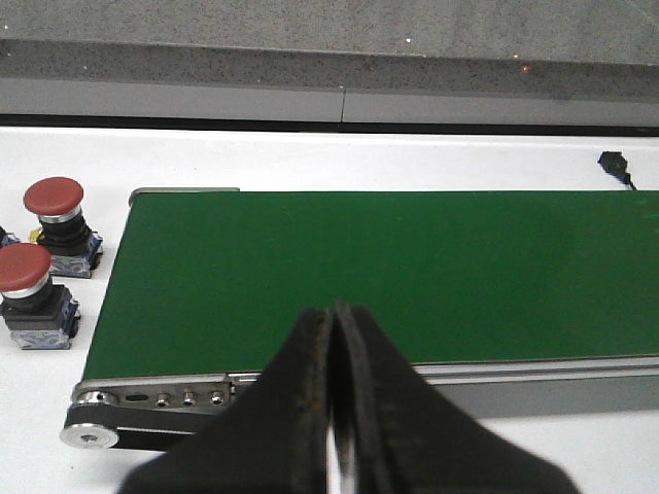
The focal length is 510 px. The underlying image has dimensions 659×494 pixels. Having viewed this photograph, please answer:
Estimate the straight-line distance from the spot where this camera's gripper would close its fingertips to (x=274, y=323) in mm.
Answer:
193

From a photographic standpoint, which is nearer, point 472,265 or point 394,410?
point 394,410

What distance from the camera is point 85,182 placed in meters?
0.478

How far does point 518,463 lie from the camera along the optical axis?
0.055 m

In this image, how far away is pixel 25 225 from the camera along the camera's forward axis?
435 millimetres

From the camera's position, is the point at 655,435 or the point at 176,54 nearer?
the point at 655,435

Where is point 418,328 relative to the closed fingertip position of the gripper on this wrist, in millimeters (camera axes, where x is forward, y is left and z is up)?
(192, -54, -29)

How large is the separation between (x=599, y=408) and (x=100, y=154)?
0.484 metres

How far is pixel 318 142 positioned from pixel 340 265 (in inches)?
9.62

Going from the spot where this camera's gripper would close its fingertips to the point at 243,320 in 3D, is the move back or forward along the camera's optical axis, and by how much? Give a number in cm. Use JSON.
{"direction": "forward", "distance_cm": 18.8}

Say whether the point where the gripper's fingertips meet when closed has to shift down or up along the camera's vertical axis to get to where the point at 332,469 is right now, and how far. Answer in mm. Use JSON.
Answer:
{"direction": "down", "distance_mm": 59}

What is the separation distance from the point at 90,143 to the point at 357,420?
0.525 m

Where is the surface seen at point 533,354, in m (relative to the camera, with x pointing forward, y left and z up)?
(0.302, -0.120, -0.076)

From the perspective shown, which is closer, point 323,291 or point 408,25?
point 323,291

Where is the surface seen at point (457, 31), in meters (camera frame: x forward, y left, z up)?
(0.563, -0.140, 0.215)

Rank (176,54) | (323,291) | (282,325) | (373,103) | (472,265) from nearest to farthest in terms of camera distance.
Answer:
(282,325)
(323,291)
(472,265)
(176,54)
(373,103)

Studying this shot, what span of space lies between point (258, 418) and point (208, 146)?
19.42 inches

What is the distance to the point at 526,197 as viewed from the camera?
1.332 ft

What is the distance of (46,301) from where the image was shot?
1.092ft

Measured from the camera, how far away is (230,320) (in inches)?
11.93

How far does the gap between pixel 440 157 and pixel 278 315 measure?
1.030ft

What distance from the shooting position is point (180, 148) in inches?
20.75

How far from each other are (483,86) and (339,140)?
0.164 m

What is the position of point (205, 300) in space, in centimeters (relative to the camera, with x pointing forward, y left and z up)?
(31.3, 7.7, -4.6)

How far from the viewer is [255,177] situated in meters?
0.503

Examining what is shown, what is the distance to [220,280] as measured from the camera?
1.065ft

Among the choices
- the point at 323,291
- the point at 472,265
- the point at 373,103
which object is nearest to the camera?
the point at 323,291
